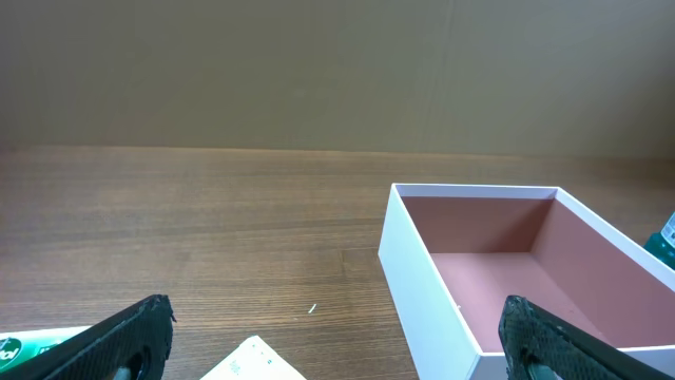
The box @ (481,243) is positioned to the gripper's right.
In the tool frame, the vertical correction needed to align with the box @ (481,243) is 15.8 centimetres down.
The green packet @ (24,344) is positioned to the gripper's left.
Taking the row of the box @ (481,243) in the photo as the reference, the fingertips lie below it.
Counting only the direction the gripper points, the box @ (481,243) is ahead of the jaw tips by 26.0 centimetres.
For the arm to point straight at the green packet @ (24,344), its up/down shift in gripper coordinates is 12.4 centimetres down.
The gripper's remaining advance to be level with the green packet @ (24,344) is 9.0 centimetres.
